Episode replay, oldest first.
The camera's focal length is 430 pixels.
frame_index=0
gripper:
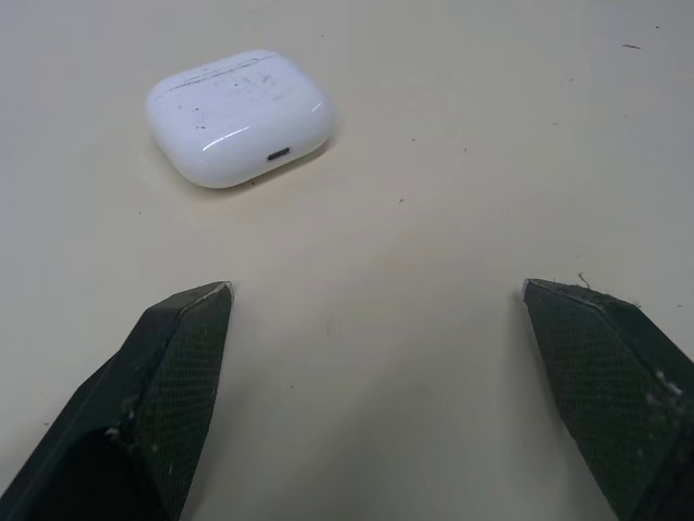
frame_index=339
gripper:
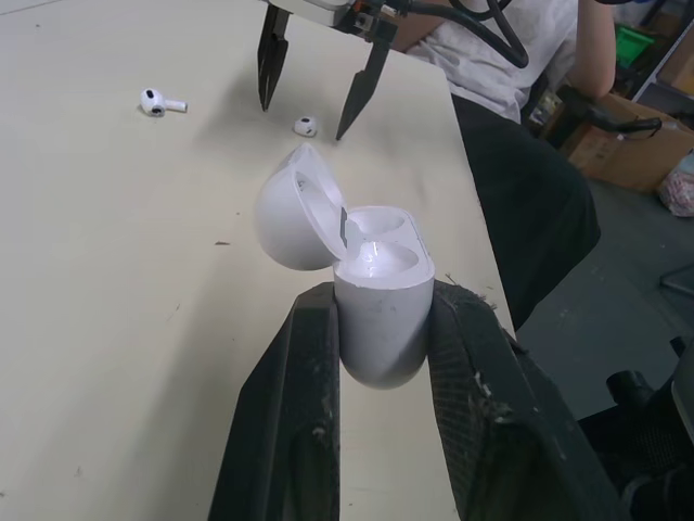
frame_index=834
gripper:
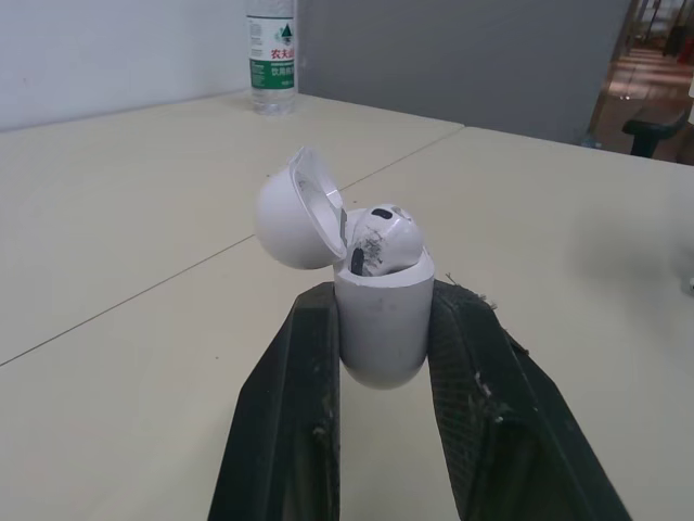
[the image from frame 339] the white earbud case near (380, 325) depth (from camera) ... 0.080 metres
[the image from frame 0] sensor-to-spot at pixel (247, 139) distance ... 0.116 metres
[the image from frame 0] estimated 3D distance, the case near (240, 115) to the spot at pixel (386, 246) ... 0.055 metres
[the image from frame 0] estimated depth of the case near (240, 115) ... 0.118 metres
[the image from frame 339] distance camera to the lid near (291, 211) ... 0.077 metres
